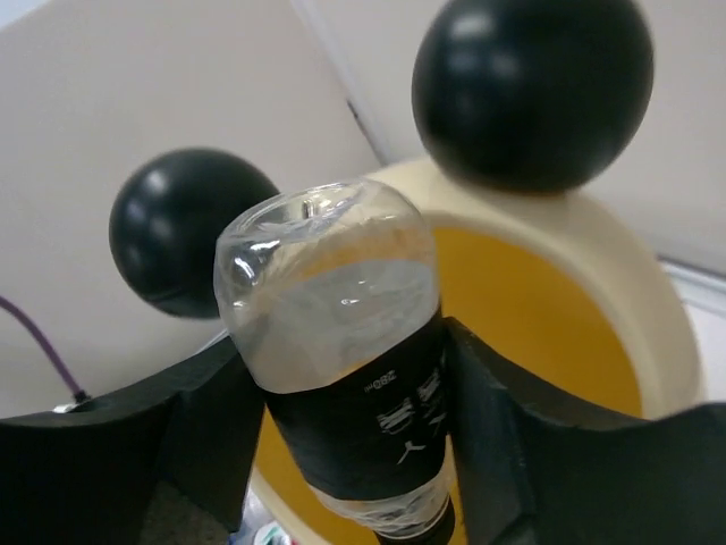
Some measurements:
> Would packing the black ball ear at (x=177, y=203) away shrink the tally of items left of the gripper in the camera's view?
Yes
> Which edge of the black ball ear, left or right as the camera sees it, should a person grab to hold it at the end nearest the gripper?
Right
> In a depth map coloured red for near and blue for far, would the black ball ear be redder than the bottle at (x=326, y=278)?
No
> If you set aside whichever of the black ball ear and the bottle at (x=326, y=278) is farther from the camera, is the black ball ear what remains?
No
